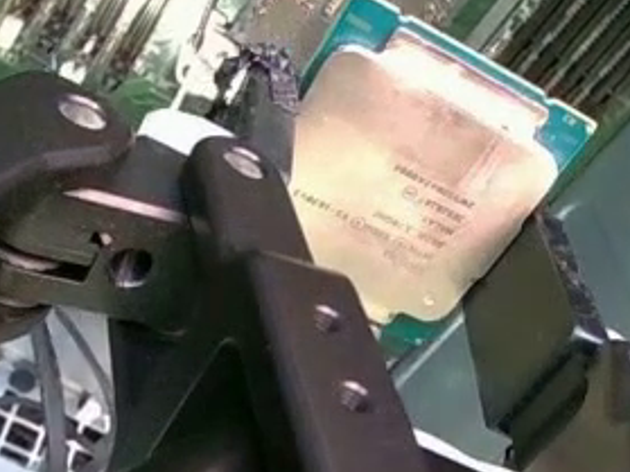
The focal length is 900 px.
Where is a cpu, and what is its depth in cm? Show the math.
Location: (425, 177)
Edges: (305, 91), (508, 242)
Apparent size = sqrt((508 - 305)^2 + (242 - 91)^2) = 253 px
Physical size ≈ 4.4 cm
Distance = focal length * physical size / apparent size = 900 * 4.4 / 253 = 15.7 cm
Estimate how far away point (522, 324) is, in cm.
14.4
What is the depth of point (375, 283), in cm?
15.5
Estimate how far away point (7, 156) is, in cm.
9.4
